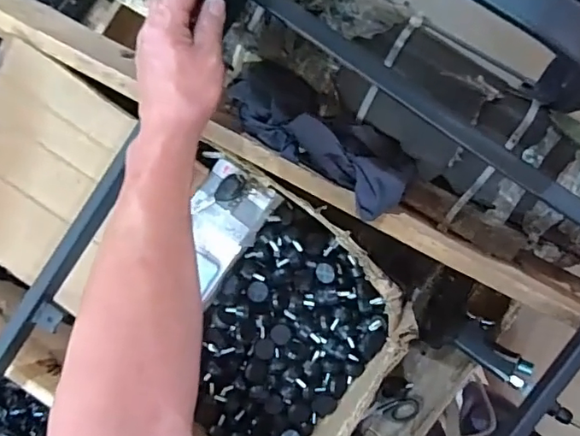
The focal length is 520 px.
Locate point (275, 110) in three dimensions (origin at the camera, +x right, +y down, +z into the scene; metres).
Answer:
(-0.013, -0.113, 0.576)

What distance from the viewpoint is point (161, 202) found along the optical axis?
430mm

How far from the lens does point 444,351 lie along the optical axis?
73.1 centimetres

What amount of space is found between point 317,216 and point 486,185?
18.9 centimetres

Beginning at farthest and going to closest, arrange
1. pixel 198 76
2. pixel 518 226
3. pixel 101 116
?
pixel 101 116, pixel 518 226, pixel 198 76

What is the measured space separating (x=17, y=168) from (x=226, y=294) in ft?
0.955

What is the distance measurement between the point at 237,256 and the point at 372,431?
336mm

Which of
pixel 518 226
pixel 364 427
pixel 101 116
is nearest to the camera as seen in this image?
pixel 518 226

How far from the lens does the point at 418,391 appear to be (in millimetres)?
744

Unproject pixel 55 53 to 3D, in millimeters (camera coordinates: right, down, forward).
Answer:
(-258, -179, 625)

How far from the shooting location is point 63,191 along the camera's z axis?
26.66 inches

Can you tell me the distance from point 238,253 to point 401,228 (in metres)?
0.238

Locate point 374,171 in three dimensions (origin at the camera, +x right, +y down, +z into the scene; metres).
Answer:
(0.089, -0.047, 0.542)

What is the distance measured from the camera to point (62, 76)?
0.632m

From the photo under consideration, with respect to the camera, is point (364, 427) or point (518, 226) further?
point (364, 427)

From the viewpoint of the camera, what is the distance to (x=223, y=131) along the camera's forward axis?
592 millimetres

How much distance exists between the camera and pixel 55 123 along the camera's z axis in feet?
2.146

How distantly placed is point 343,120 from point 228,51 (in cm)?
16.8

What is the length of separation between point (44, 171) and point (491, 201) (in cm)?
52.6

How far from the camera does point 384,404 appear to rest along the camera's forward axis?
2.441 feet

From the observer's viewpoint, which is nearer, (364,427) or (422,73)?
(422,73)

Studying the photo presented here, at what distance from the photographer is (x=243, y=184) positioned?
0.634m

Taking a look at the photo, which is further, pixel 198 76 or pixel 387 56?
pixel 387 56
